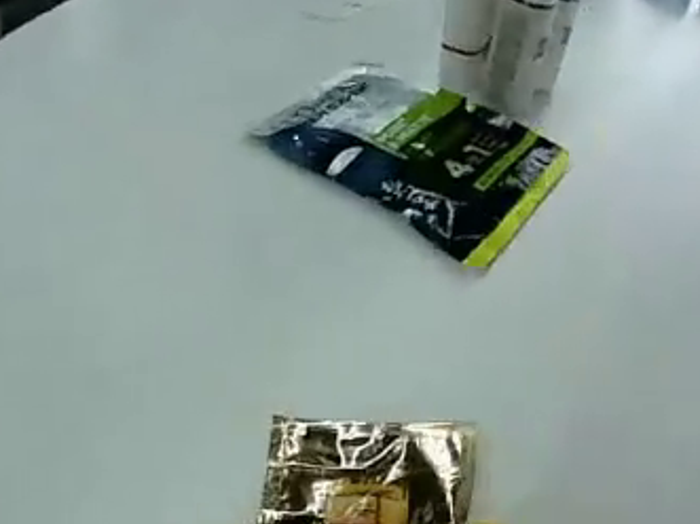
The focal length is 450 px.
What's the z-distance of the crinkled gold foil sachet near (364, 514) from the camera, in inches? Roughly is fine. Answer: Somewhere near 4 inches.
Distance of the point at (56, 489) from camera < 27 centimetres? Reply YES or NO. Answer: YES
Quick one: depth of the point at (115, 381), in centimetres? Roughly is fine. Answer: Close to 16 centimetres.
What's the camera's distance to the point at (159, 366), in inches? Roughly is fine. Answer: Maybe 6 inches.
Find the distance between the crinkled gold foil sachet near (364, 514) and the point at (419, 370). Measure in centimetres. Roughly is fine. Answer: Around 6 centimetres, point to point.
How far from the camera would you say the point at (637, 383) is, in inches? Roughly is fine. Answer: 6 inches.
